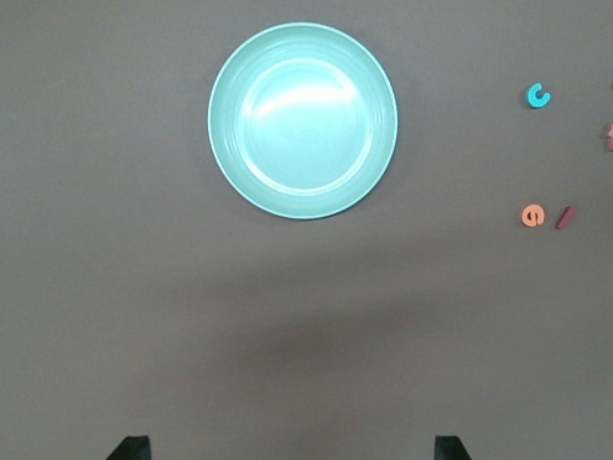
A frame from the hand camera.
Quick one: is the green plate under 30 centimeters wide?
yes
Depth estimate for the green plate, please. Give it in cm.
It's about 51.3 centimeters away.
